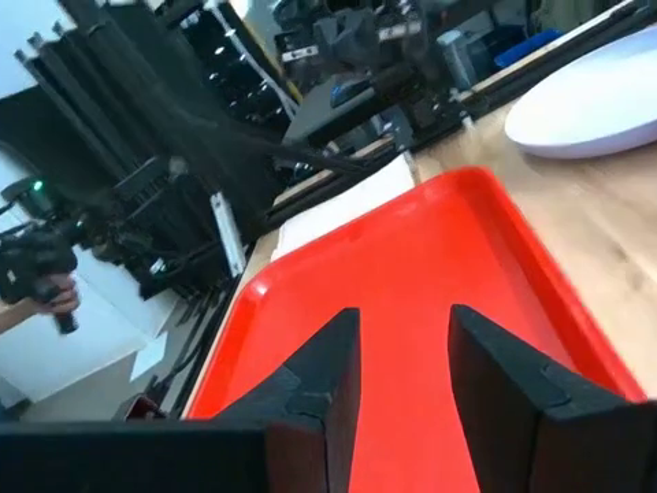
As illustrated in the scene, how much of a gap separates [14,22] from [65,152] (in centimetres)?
77.8

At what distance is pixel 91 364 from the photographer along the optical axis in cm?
339.7

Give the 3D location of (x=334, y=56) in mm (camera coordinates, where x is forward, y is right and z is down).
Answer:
(487, 8, -208)

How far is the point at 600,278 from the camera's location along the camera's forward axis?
302 mm

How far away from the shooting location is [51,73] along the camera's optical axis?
267.0cm

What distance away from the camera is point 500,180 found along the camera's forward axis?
0.496 metres

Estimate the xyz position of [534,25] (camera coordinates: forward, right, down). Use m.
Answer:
(3.179, 1.533, -1.646)

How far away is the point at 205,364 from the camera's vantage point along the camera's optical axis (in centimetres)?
54.1

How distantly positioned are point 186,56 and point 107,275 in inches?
67.06

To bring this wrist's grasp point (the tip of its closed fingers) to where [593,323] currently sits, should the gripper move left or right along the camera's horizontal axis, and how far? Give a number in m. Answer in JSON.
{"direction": "right", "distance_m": 0.141}

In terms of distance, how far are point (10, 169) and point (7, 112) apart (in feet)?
1.125

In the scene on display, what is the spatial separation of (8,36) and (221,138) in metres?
2.887

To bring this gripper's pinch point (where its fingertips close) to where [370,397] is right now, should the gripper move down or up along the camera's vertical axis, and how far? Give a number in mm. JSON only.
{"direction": "down", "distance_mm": 97}

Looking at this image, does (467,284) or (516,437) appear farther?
(467,284)

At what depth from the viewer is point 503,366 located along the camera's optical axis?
70 millimetres

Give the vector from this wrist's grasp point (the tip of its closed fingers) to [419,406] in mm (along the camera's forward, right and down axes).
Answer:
(198, 45, 93)

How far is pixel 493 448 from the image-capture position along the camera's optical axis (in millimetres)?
74

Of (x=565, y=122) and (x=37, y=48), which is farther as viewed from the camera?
(x=37, y=48)

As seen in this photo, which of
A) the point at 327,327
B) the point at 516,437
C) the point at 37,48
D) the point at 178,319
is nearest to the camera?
the point at 516,437

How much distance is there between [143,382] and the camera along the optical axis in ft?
9.149

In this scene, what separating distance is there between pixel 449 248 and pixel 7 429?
42.8 centimetres

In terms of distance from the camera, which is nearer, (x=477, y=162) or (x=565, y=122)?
(x=565, y=122)

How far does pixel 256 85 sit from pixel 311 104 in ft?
8.257

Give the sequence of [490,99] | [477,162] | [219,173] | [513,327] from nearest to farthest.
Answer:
[513,327], [477,162], [490,99], [219,173]

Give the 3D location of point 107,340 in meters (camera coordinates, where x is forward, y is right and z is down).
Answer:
(3.265, -1.569, 0.669)

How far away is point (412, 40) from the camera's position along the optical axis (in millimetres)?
513

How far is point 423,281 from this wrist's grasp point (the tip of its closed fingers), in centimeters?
32.1
